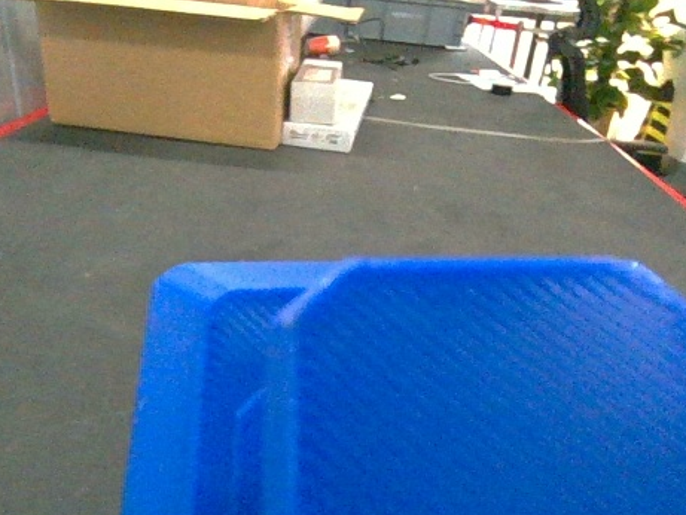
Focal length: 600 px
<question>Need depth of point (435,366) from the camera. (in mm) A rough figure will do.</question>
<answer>approx. 67 millimetres</answer>
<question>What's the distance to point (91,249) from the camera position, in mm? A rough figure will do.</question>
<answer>approx. 755 millimetres</answer>
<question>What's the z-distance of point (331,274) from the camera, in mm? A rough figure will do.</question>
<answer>approx. 65 millimetres</answer>
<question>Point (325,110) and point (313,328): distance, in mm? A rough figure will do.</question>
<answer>approx. 1198 millimetres</answer>
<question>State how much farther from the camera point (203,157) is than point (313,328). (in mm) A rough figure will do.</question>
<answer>approx. 1066 millimetres</answer>
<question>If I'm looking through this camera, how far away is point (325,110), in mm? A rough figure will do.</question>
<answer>approx. 1222 millimetres</answer>
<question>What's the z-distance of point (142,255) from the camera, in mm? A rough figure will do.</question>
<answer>approx. 753 millimetres</answer>
